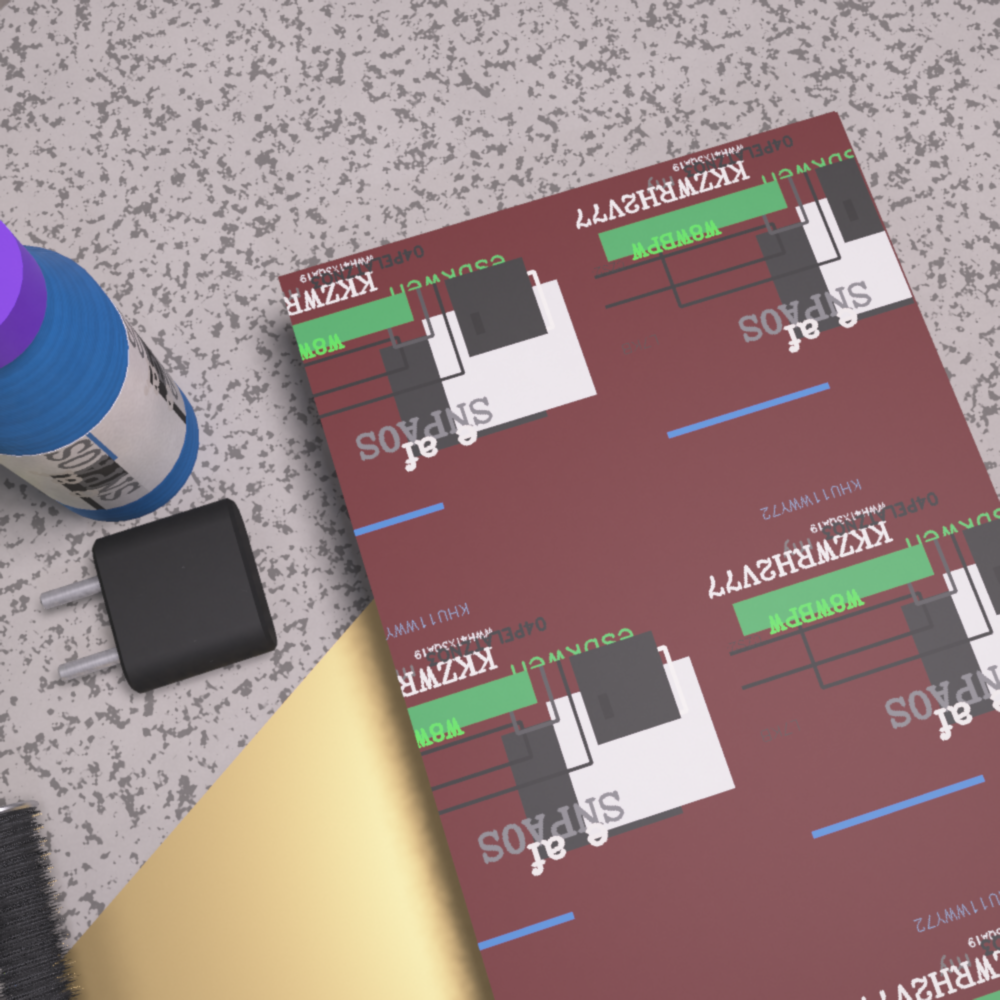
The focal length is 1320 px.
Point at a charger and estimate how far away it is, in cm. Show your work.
Pixel: (175, 598)
Edges: (129, 529), (177, 681)
Span in the image = sqrt((177 - 129)^2 + (681 - 529)^2) = 159 px
Actual span: about 4.0 cm
Depth = focal length * actual span / span in the image = 1320 * 4.0 / 159 = 33.2 cm
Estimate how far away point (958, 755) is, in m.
0.299
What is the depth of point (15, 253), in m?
0.243
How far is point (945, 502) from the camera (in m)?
0.312
